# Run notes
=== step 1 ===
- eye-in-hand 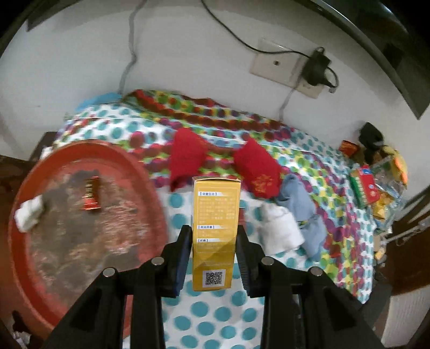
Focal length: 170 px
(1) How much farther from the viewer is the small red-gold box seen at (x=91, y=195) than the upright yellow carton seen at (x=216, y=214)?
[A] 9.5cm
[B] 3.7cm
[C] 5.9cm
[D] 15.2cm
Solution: [A] 9.5cm
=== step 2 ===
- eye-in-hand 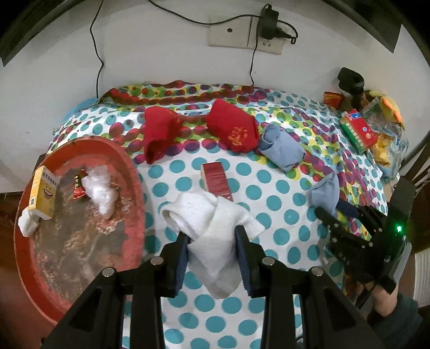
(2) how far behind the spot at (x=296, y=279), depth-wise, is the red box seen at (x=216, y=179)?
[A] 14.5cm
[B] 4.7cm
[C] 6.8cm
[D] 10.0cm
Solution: [A] 14.5cm
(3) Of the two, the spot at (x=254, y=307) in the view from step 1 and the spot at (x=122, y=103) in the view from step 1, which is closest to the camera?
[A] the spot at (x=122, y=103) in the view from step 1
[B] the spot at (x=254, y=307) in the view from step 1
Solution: [B] the spot at (x=254, y=307) in the view from step 1
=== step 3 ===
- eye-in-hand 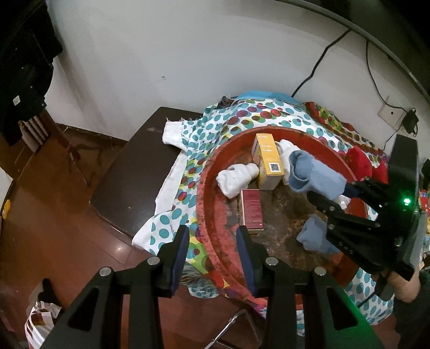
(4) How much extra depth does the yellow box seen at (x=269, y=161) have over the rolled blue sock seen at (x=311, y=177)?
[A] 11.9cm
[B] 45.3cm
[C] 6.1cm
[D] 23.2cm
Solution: [C] 6.1cm
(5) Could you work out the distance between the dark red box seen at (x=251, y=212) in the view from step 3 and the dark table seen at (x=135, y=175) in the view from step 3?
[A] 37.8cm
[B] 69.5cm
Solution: [A] 37.8cm
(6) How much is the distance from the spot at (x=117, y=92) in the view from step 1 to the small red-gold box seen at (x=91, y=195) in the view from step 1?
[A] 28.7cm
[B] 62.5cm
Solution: [A] 28.7cm
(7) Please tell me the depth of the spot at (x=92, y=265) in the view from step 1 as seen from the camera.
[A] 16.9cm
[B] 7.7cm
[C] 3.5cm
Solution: [A] 16.9cm
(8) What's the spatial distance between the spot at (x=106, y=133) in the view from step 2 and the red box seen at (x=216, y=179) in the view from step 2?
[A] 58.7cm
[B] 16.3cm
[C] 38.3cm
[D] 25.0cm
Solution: [D] 25.0cm
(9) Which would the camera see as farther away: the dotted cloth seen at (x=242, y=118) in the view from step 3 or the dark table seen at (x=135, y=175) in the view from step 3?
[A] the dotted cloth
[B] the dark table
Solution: [B] the dark table
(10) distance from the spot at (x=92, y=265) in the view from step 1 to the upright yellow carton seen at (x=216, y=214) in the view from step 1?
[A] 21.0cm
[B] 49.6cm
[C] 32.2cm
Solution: [A] 21.0cm
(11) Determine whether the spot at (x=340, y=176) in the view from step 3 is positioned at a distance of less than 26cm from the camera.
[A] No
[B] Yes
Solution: [B] Yes
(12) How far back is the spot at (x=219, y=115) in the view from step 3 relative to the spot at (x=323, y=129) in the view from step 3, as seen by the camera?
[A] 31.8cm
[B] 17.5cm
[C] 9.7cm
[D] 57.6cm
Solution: [C] 9.7cm
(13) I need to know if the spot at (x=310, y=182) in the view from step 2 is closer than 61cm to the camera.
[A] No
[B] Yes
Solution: [B] Yes
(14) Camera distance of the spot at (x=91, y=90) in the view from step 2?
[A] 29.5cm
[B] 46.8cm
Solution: [A] 29.5cm
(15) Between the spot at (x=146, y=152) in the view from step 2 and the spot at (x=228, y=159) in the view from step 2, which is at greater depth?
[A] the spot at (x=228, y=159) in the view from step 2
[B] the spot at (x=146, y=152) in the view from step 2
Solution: [A] the spot at (x=228, y=159) in the view from step 2
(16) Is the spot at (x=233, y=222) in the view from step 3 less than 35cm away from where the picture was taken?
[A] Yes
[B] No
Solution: [A] Yes
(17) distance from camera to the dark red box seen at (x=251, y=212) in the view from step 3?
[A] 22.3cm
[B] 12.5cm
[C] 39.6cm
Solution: [A] 22.3cm
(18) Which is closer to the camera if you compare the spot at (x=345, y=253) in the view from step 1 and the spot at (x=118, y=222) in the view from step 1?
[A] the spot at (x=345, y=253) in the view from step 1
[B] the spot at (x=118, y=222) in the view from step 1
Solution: [B] the spot at (x=118, y=222) in the view from step 1
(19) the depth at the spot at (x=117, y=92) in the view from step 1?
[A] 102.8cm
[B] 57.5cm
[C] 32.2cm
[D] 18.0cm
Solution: [C] 32.2cm
